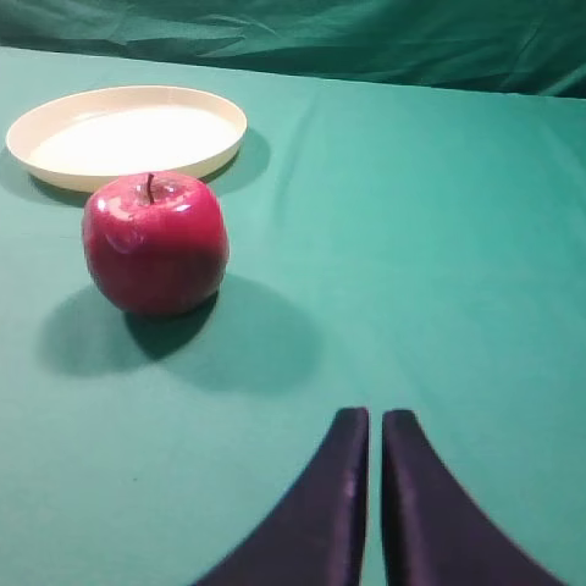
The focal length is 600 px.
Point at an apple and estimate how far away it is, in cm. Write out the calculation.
Pixel: (154, 231)
Edge pixels: (145, 173), (166, 316)
Size in the image = sqrt((166 - 145)^2 + (316 - 173)^2) = 145 px
True size ≈ 7.7 cm
Depth = focal length * true size / size in the image = 600 * 7.7 / 145 = 31.9 cm
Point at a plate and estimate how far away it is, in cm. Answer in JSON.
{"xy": [86, 139], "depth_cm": 49.5}
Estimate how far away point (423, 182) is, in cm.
47.2
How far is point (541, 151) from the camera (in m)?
0.525
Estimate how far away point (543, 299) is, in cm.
36.6
